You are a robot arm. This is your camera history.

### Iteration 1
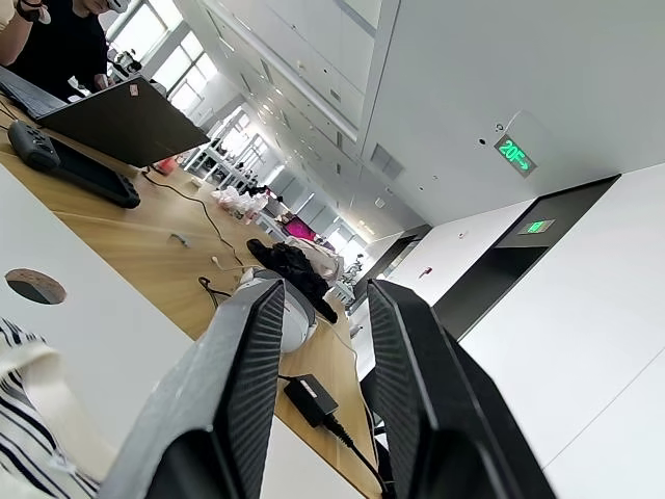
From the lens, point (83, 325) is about 30.8 cm away.
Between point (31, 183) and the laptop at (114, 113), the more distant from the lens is the laptop at (114, 113).
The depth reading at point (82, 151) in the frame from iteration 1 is 70.7 cm.
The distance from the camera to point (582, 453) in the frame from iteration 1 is 111.5 cm.

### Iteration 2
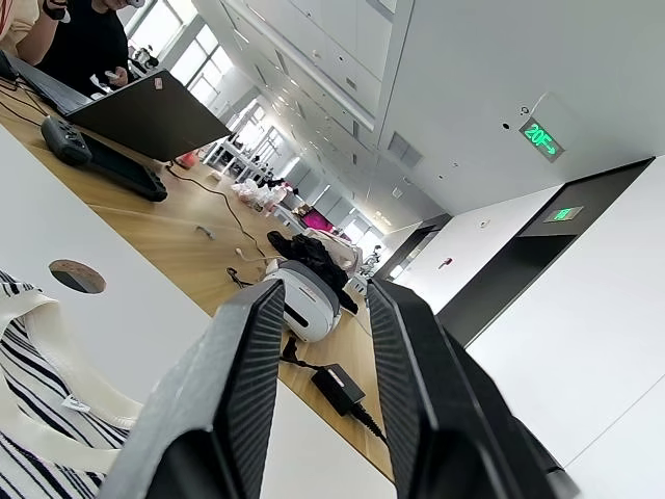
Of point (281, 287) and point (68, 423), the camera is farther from point (68, 423).

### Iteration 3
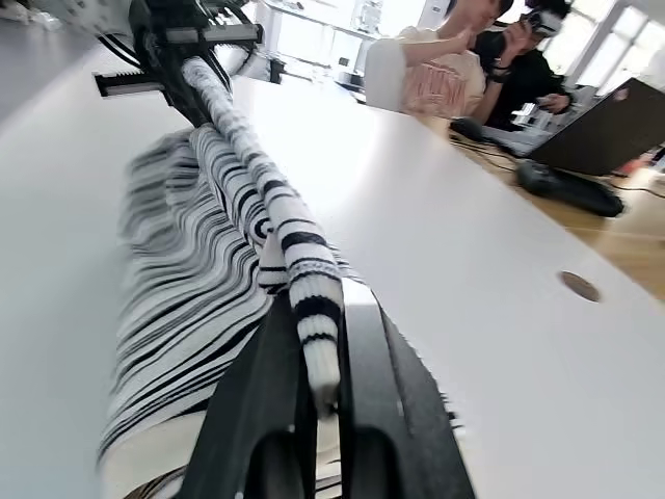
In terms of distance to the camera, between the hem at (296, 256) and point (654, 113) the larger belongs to point (654, 113).
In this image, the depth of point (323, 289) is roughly 7.1 cm.
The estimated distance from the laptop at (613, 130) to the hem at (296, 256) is 94.5 cm.
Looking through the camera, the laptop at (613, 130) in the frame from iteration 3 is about 69.9 cm away.
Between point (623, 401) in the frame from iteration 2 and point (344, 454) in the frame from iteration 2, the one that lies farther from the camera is point (623, 401) in the frame from iteration 2.
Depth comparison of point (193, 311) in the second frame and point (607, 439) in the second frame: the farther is point (607, 439) in the second frame.
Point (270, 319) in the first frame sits 8.2 cm from the camera.
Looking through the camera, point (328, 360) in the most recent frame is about 6.3 cm away.
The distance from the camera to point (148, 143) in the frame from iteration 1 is 83.2 cm.
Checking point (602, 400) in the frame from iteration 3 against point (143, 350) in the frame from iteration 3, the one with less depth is point (143, 350) in the frame from iteration 3.
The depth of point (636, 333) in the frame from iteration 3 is 29.7 cm.
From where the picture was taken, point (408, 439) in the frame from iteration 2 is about 6.1 cm away.
